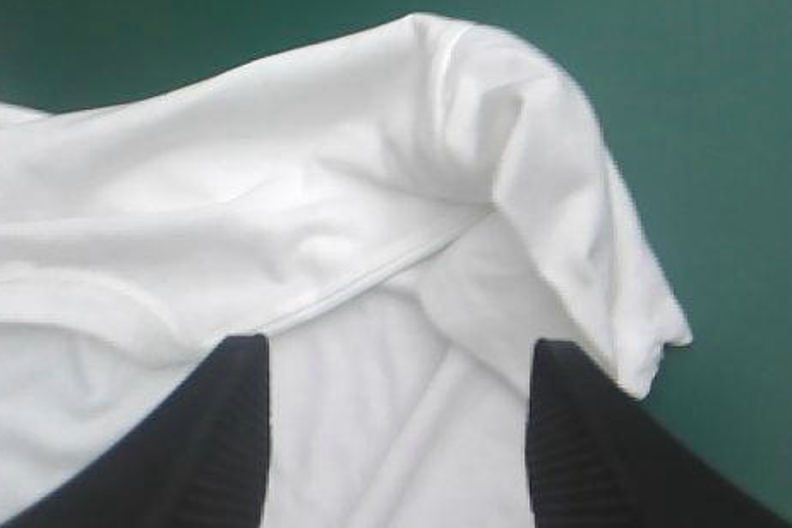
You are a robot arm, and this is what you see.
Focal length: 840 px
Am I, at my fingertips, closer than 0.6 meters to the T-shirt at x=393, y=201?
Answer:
yes
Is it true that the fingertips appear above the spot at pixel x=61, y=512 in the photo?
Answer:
yes
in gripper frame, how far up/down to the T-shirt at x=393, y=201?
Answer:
down: 0.063 meters
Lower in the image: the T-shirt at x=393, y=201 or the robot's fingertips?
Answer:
the robot's fingertips
